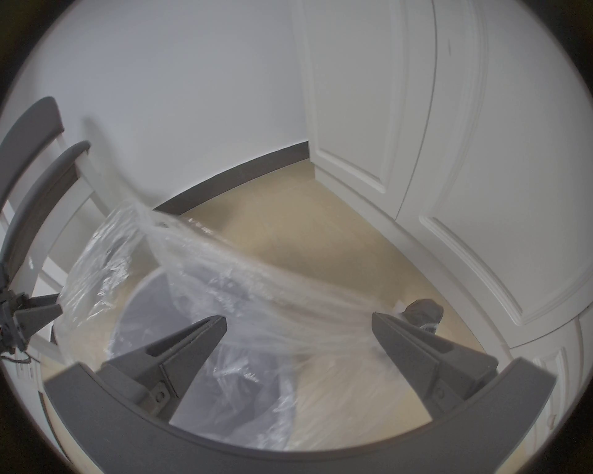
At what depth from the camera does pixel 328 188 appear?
60.3cm

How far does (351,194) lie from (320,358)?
0.45 metres

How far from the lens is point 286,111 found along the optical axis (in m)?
0.59

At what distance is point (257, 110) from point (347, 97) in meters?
0.43

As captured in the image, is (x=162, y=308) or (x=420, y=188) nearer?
(x=162, y=308)

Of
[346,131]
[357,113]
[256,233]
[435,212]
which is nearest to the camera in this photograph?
[435,212]

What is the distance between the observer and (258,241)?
1.606 feet

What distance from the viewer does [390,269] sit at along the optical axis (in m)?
0.37

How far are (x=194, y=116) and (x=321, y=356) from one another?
83.0cm

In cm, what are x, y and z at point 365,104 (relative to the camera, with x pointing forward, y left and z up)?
(25.4, -14.3, 27.5)

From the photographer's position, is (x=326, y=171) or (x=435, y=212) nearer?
(x=435, y=212)

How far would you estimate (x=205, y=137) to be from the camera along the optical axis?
20.38 inches

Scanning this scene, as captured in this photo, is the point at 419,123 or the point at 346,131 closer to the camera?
the point at 419,123

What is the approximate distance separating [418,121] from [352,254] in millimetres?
331

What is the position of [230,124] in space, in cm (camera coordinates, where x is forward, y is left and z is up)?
(53.1, 26.0, 45.4)

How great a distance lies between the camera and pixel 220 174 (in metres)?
0.65

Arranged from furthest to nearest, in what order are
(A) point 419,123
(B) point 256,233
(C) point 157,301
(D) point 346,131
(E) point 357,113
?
1. (B) point 256,233
2. (D) point 346,131
3. (E) point 357,113
4. (A) point 419,123
5. (C) point 157,301

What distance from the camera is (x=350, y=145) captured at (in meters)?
0.36

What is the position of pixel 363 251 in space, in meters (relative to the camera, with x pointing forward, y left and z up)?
(0.412, -0.184, -0.039)

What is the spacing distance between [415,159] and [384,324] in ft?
0.95

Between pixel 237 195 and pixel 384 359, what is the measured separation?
752mm

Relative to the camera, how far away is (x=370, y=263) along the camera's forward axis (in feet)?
1.27

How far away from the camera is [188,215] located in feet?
2.13
